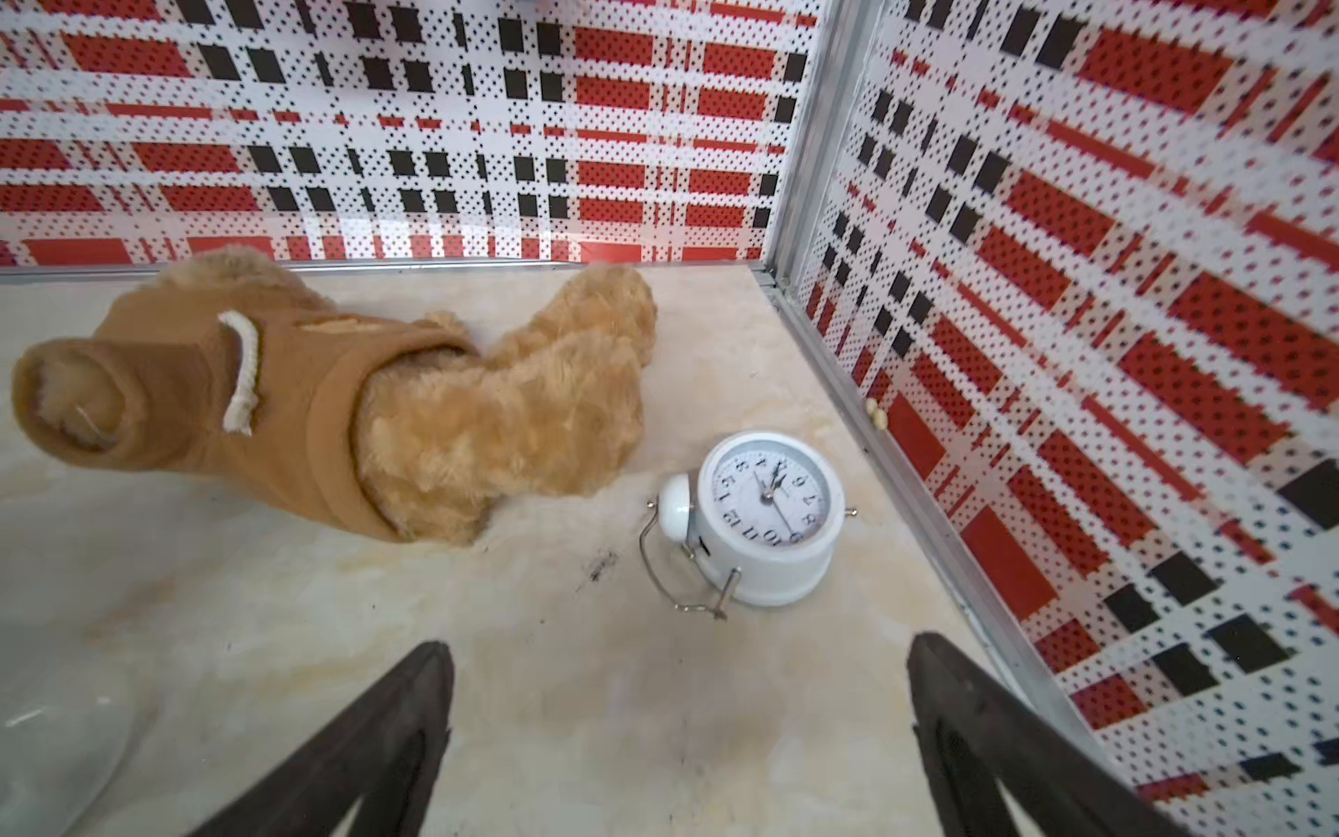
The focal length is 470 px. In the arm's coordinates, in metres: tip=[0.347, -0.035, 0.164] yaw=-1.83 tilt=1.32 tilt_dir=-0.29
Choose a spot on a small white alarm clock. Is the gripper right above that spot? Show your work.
Small white alarm clock: at (768, 514)
Where the gripper would land: (637, 835)
Offset right in the picture ≈ 0.065 m
Offset up in the picture ≈ 0.129 m
Picture right, in the arm's axes = (cos(yaw), sin(yaw)) = (cos(-1.83), sin(-1.83)) = (-0.256, -0.967)
Picture up, in the arm's axes = (-sin(yaw), cos(yaw)) = (0.967, -0.256)
Move = offset right × picture right + offset up × picture up = 0.065 × (-0.256, -0.967) + 0.129 × (0.967, -0.256) = (0.108, -0.096) m
Goal = tip + move = (0.347, -0.035) + (0.108, -0.096) = (0.455, -0.131) m
Distance to move = √(0.108² + (-0.096)²) = 0.144 m
Lined up (within 0.02 m)? 0.144 ≥ 0.02, so no
